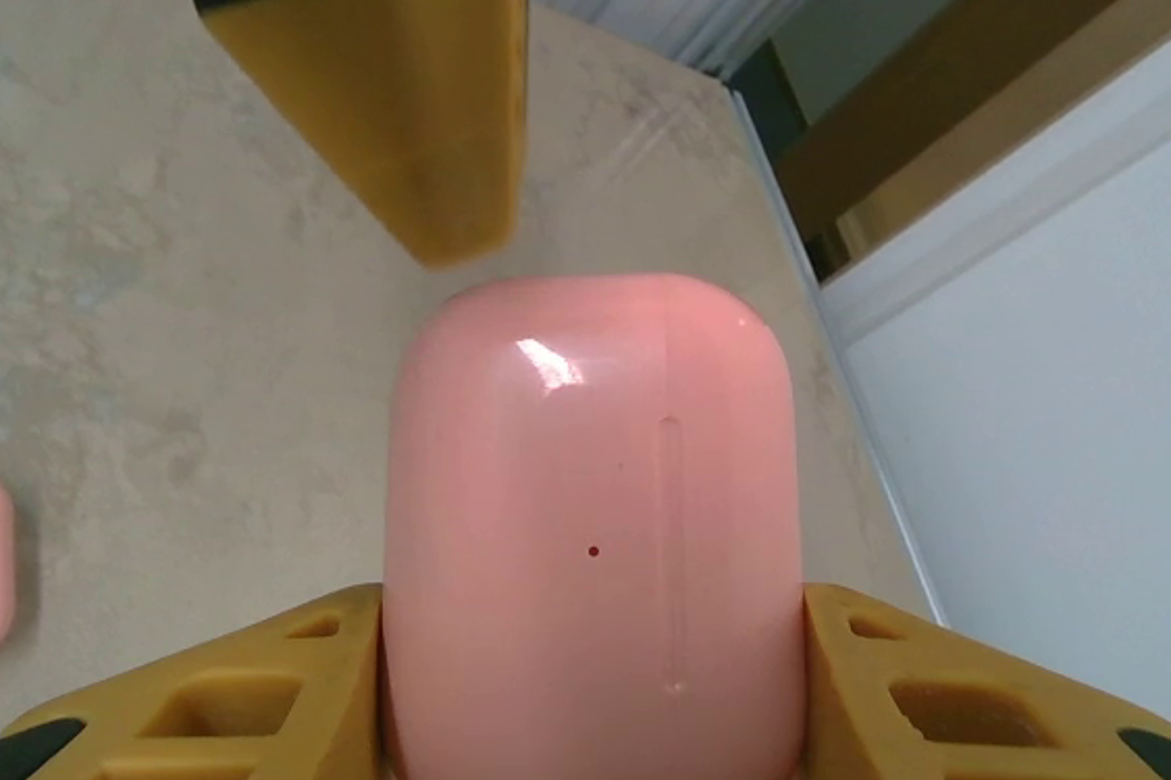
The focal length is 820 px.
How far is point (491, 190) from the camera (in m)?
0.10
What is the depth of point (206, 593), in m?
0.30
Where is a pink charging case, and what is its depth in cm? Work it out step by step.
Position in the image: (593, 631)
Edges: (385, 557), (797, 557)
Apparent size = 797 - 385 = 412 px
True size ≈ 4.3 cm
Depth = focal length × true size / apparent size = 820 × 4.3 / 412 = 8.6 cm
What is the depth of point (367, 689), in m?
0.08
